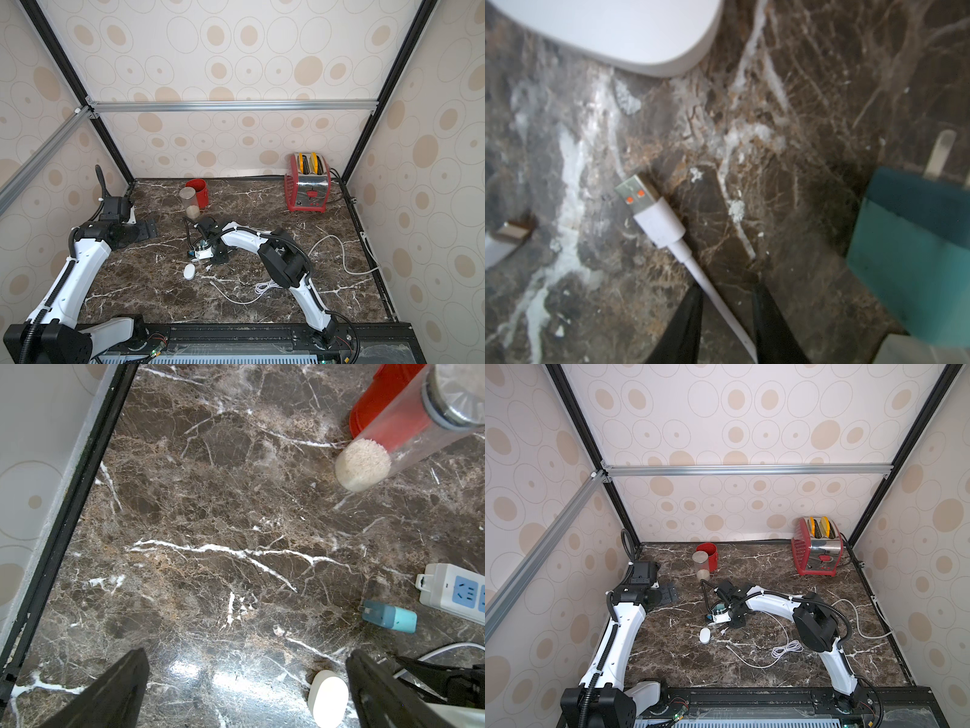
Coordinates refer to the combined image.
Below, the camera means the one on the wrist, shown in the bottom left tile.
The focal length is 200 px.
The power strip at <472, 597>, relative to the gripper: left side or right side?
right
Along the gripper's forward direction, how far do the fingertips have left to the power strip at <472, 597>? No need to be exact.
around 0.15 m
